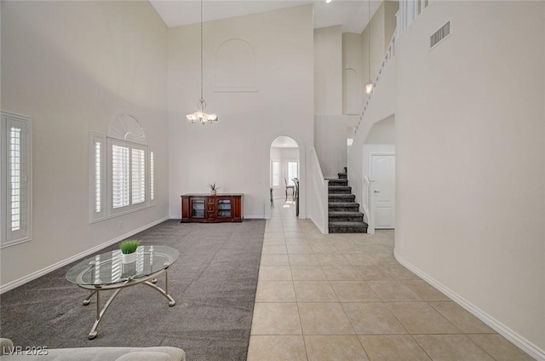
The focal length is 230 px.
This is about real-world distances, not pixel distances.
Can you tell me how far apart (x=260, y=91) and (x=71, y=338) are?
22.2ft

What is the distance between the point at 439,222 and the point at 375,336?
5.44 ft

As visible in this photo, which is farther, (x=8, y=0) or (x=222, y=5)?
(x=222, y=5)

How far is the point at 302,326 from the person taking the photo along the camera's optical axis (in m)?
2.18

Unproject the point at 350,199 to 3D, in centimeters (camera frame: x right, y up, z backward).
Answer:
(221, -54, -644)

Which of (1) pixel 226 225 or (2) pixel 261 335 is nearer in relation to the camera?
(2) pixel 261 335

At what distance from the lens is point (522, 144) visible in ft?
6.23

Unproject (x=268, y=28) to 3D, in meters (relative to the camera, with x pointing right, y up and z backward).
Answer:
(-0.12, 4.77, -7.13)

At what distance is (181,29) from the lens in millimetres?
7109

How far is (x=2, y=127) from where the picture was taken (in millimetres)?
2717

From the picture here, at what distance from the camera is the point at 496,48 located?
6.97ft

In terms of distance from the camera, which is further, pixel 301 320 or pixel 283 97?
pixel 283 97

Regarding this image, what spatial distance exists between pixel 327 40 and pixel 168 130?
21.8 feet

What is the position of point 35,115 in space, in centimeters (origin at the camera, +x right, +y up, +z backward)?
(-324, 89, -311)

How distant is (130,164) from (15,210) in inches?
93.2

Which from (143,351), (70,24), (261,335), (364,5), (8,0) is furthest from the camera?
(364,5)

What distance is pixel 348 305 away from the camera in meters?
2.53

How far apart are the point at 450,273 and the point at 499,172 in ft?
4.35

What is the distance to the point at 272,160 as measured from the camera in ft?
41.9

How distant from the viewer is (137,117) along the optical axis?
544 centimetres

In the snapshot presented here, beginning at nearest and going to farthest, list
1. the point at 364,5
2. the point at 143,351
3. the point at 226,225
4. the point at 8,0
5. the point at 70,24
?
the point at 143,351 → the point at 8,0 → the point at 70,24 → the point at 226,225 → the point at 364,5

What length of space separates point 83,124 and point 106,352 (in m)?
3.99

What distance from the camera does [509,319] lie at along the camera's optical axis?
2.01 metres
